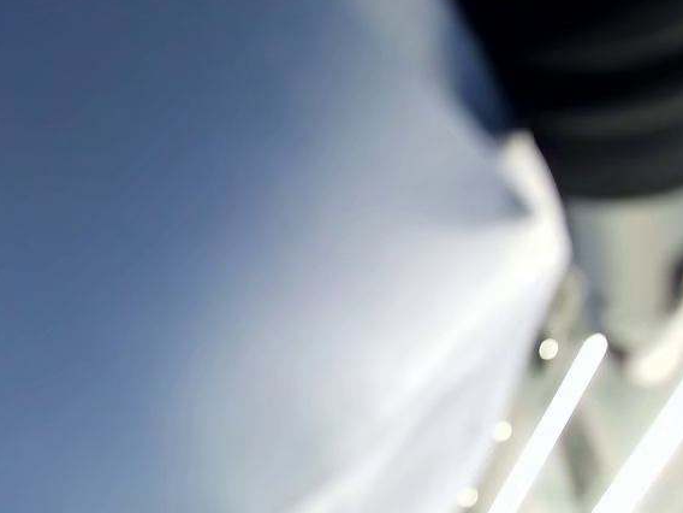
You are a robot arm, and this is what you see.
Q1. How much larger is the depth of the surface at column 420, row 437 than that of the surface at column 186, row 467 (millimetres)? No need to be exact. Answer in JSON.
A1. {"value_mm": 55}

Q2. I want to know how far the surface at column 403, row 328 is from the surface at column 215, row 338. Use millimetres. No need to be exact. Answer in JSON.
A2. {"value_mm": 53}

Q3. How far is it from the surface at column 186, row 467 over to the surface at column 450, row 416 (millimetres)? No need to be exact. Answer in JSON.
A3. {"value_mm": 90}

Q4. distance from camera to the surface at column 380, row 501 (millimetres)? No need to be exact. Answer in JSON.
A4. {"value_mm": 123}

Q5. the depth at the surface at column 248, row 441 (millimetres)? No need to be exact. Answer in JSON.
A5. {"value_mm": 71}

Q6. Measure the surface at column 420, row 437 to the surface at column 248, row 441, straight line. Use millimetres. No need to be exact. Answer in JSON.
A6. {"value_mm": 75}

